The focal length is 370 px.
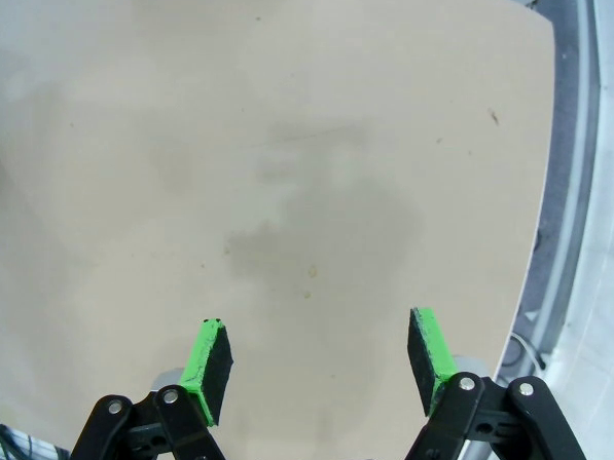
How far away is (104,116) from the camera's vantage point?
0.29 metres

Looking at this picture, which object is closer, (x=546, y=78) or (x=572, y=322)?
(x=546, y=78)

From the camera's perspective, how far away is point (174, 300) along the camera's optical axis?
32.1cm

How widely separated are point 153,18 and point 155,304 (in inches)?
10.41

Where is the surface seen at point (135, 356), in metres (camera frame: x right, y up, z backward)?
(-0.170, -0.124, -0.327)

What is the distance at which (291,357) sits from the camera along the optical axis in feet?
1.10

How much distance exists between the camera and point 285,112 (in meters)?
0.30

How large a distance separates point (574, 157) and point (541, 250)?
0.36m

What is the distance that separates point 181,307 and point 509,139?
350mm

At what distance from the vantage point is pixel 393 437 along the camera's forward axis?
14.11 inches

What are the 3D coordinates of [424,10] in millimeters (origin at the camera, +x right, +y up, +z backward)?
(109, 207, -297)

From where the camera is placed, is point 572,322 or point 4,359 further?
point 572,322

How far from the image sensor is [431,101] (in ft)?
1.02

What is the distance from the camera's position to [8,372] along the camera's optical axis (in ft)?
1.05

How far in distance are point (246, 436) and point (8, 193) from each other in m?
0.36

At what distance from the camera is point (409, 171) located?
0.32 metres

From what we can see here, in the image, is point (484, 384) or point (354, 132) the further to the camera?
point (354, 132)

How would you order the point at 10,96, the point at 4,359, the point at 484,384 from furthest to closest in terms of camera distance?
the point at 4,359
the point at 10,96
the point at 484,384

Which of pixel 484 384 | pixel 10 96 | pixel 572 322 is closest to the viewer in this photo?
pixel 484 384

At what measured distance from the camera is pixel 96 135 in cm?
29.5

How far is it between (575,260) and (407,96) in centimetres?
113.7

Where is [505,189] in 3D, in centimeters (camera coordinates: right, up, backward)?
(19.2, 4.1, -32.6)

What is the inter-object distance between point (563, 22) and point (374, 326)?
164.1cm
